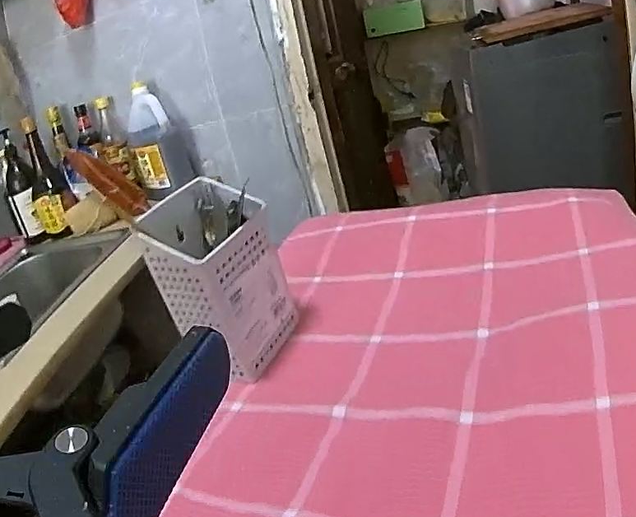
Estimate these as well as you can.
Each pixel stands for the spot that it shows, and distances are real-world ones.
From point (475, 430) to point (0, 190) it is 114.0 cm.
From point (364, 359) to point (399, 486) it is 15.6 cm.
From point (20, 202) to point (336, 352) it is 89.6 cm.
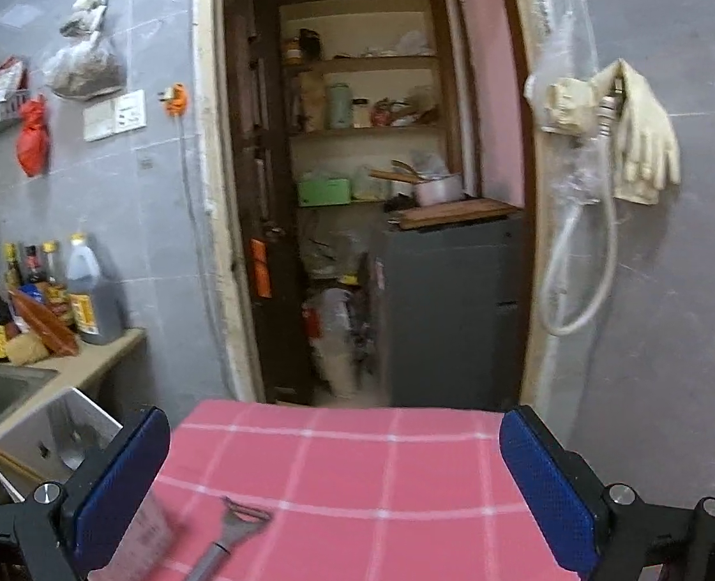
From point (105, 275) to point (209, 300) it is 27.9 cm.
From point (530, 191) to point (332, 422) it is 68.5 cm.
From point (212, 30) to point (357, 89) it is 138.9 cm.
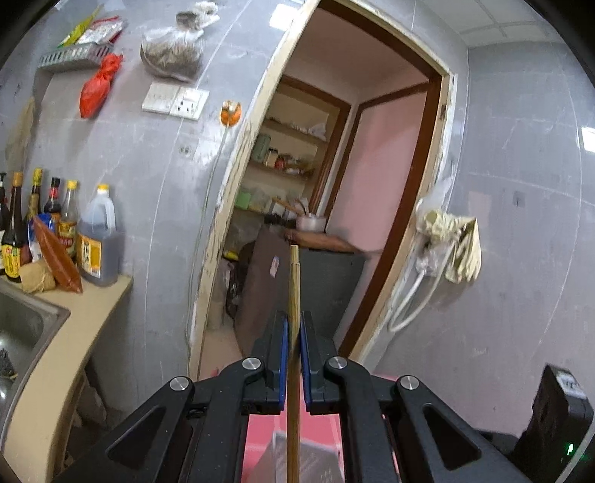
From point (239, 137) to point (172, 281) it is 44.2 cm.
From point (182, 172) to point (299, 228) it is 100.6 cm.
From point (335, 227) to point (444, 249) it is 106.7 cm.
